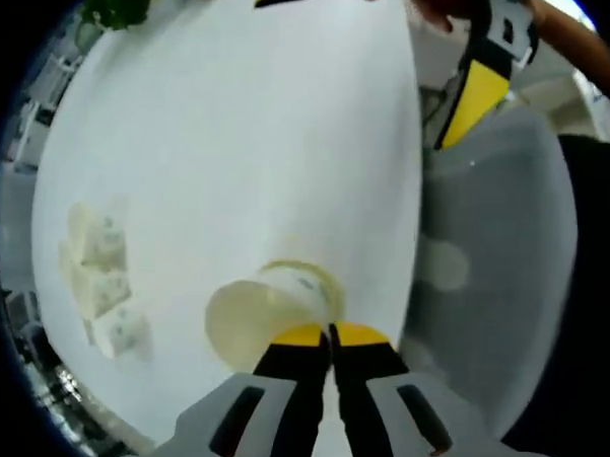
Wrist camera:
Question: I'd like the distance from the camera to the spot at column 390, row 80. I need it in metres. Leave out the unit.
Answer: 0.222

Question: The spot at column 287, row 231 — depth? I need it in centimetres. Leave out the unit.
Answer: 22.3

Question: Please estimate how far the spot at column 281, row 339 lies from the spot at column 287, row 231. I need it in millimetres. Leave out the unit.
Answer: 145

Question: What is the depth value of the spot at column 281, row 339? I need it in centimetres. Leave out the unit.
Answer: 8.5

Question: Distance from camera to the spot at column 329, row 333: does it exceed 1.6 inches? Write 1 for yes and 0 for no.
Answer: 1

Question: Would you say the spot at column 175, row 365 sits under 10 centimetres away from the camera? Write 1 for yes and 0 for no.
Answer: 0

